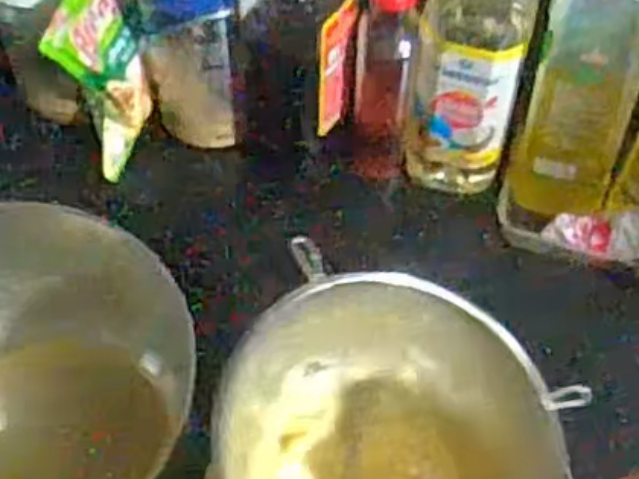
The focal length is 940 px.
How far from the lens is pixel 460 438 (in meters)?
0.520

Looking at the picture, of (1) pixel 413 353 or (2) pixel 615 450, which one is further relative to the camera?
(2) pixel 615 450

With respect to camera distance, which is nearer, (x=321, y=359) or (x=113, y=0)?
(x=321, y=359)

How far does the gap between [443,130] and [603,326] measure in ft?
0.624

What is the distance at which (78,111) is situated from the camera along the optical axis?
0.784 metres

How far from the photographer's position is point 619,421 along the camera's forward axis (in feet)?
2.307

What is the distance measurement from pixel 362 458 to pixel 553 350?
26.9cm

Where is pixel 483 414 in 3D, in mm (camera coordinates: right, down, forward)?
(91, 97, 523)

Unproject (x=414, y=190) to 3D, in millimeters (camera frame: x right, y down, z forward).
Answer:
(74, -38, 720)

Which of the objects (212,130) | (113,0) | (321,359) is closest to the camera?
(321,359)

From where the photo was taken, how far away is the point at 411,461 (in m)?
0.509

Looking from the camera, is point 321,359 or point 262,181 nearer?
point 321,359

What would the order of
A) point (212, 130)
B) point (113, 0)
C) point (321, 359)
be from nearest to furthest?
point (321, 359) < point (113, 0) < point (212, 130)

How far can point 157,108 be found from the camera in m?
0.761

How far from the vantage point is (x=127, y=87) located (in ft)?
2.313

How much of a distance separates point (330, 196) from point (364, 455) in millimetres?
279

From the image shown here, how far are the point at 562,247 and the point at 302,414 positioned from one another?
29.2 cm

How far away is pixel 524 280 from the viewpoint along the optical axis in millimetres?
718

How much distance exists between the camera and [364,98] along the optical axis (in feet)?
2.267

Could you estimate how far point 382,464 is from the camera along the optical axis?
1.658ft

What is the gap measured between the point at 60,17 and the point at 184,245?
0.226 metres

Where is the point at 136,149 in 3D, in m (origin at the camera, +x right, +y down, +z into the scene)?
(-0.150, -0.074, 0.772)

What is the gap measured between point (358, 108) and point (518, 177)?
130 millimetres
